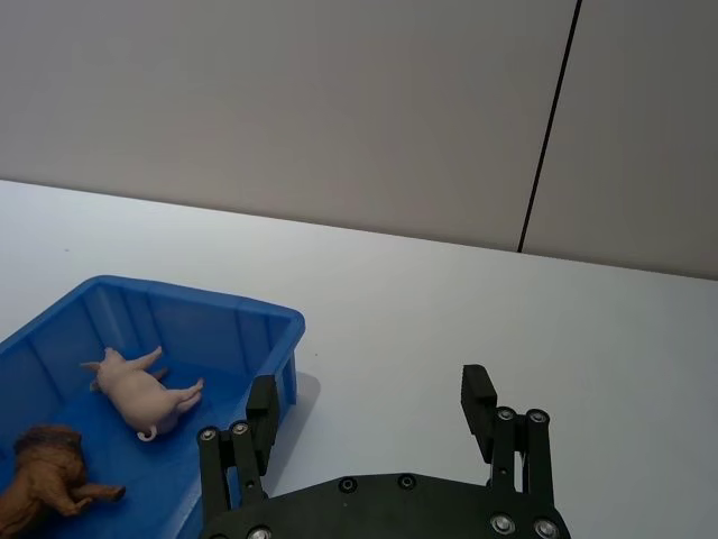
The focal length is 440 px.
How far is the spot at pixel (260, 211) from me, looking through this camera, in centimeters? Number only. 55.7
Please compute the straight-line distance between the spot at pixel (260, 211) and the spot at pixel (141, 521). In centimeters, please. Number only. 37.4
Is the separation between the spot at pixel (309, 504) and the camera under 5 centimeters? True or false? false
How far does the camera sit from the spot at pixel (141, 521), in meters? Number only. 0.255
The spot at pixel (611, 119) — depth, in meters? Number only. 0.396
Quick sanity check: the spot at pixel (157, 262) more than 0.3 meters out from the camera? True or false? true
